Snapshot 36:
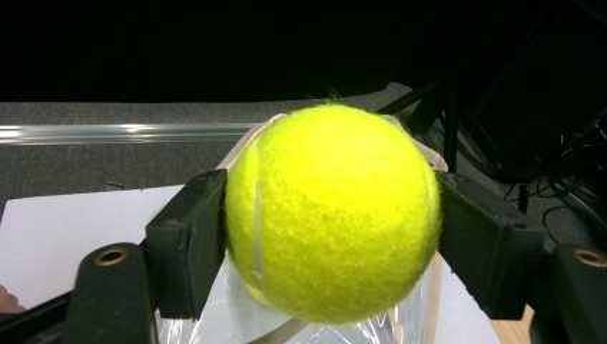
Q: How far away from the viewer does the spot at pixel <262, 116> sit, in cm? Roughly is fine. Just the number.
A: 142
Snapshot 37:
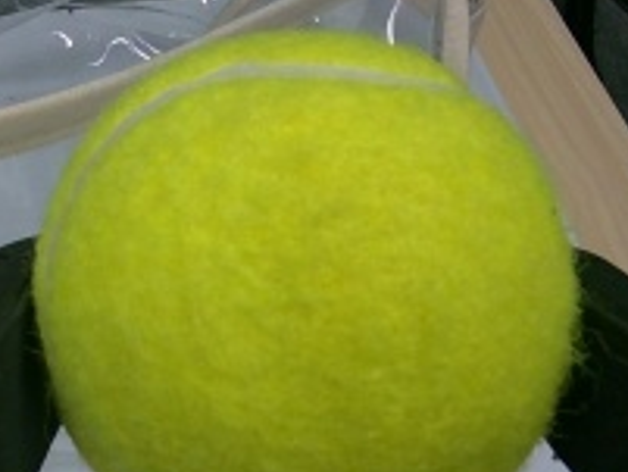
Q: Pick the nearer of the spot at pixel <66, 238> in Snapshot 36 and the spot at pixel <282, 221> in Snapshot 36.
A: spot at pixel <282, 221> in Snapshot 36
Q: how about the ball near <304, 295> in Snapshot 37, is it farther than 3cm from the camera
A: Yes.
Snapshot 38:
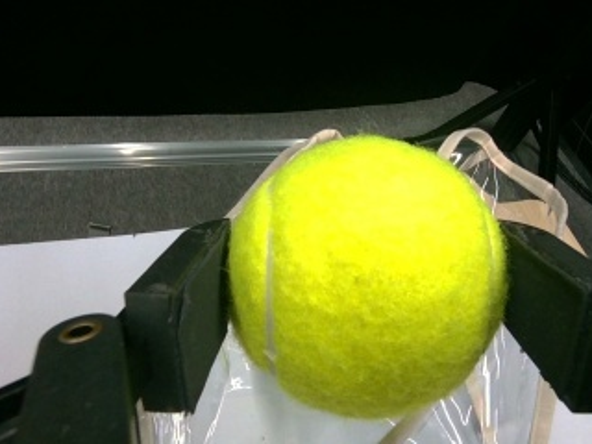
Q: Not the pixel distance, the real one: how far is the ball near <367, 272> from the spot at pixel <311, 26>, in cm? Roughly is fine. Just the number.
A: 116
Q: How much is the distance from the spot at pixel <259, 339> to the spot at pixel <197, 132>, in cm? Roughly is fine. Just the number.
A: 133
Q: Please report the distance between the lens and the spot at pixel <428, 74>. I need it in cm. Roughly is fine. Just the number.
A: 135
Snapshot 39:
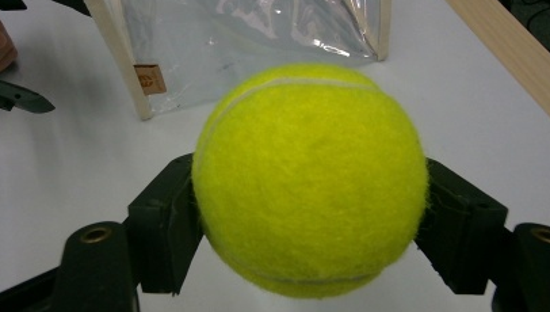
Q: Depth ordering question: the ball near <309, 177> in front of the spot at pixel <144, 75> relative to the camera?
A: Yes.
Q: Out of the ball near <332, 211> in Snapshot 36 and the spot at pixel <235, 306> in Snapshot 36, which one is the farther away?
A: spot at pixel <235, 306> in Snapshot 36
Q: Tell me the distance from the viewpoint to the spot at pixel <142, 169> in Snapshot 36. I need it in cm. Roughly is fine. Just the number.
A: 118
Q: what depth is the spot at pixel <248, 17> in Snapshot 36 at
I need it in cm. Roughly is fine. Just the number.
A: 104
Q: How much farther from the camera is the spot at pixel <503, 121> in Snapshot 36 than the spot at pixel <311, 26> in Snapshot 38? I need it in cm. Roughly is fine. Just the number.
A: 26
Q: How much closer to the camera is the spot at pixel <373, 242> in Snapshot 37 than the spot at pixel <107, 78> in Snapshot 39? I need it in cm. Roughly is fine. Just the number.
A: 21
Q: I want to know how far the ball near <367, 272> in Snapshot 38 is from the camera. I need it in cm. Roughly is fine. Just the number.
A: 7
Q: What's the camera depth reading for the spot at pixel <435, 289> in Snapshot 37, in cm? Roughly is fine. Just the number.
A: 7
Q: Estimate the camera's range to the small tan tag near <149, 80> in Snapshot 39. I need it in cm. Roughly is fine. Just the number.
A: 23
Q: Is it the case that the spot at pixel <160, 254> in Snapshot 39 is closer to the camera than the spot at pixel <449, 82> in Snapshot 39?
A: Yes.
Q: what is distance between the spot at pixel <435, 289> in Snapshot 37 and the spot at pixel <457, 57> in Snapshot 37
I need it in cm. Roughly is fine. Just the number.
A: 20
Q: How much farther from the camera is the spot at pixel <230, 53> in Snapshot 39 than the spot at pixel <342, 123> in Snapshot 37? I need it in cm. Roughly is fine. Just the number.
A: 23
